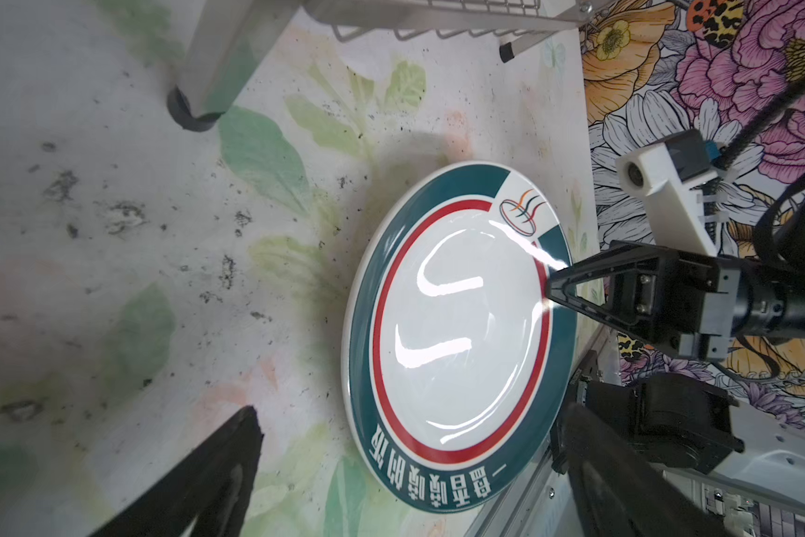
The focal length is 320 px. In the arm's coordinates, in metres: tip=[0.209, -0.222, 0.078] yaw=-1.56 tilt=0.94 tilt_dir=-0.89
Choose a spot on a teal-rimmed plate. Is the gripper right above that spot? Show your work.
Teal-rimmed plate: pixel (457, 334)
Spot straight below the gripper: (296, 370)
Error right in the picture ≈ 0.108 m
Error up in the picture ≈ 0.000 m
Picture right, in the arm's axes = (cos(yaw), sin(yaw)) = (cos(-1.56), sin(-1.56)) = (0.011, -1.000)
Picture up, in the arm's axes = (-sin(yaw), cos(yaw)) = (1.000, 0.011)
Move = error right × picture right + error up × picture up = 0.108 × (0.011, -1.000) + 0.000 × (1.000, 0.011) = (0.001, -0.108) m
Target = tip + move = (0.209, -0.222) + (0.001, -0.108) = (0.210, -0.330) m
Distance to move = √(0.001² + (-0.108)²) = 0.108 m
Lined up (within 0.02 m)? 0.108 ≥ 0.02, so no
